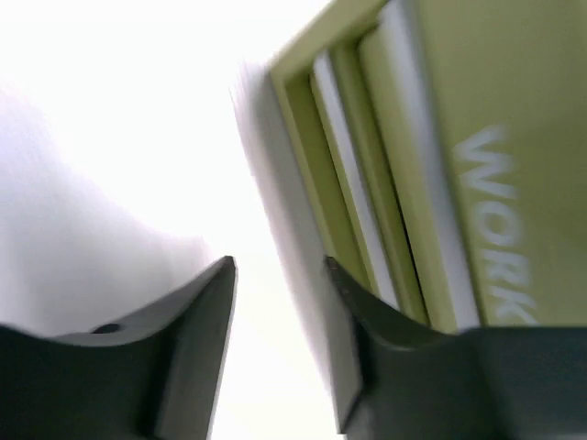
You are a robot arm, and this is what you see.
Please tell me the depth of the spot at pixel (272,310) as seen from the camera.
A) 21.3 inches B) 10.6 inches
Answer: B
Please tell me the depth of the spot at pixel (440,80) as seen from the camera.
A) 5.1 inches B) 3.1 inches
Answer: A
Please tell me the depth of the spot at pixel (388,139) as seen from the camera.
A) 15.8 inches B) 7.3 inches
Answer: B
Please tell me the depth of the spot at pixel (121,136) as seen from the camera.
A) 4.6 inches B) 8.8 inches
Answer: B
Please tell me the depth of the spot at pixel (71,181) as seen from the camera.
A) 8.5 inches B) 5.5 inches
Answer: A
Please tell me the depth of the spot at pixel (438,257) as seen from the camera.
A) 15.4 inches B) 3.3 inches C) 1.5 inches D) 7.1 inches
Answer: D
